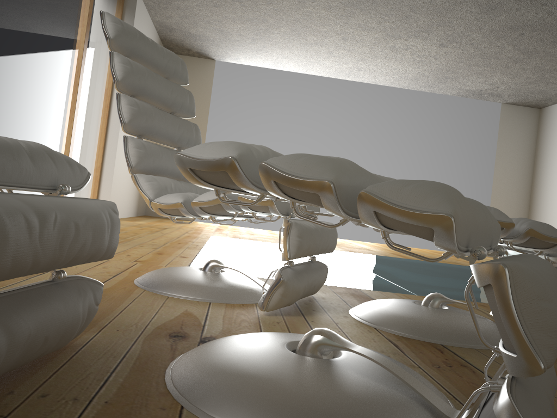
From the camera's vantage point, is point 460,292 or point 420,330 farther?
point 460,292

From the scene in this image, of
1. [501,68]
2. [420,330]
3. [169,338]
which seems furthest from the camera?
[501,68]

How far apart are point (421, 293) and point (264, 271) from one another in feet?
2.62

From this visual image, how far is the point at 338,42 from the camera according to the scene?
5.90m

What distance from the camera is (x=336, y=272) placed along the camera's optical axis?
2837 mm

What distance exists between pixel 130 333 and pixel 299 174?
679mm

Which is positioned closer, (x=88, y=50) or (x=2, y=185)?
(x=2, y=185)

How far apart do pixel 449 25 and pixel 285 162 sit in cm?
499

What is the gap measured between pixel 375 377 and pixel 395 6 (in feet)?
15.0

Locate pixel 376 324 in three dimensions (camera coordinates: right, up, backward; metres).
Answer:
(0.31, -0.41, -1.51)

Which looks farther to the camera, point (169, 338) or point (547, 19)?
point (547, 19)

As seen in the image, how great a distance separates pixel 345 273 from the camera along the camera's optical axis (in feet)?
9.40

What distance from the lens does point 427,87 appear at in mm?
7324

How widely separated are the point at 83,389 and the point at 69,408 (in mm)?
70

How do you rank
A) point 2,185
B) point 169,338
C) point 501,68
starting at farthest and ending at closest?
point 501,68 > point 169,338 > point 2,185

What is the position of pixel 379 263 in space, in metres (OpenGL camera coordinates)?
(0.80, -0.55, -3.84)

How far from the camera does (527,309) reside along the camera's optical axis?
522mm

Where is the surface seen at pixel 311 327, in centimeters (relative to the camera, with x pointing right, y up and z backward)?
(10, -39, -139)

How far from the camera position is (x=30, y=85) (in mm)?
3220

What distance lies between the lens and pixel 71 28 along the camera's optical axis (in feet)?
12.5

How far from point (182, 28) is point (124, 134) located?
5.59ft

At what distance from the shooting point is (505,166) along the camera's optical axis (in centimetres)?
766

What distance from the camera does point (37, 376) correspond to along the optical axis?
2.64ft
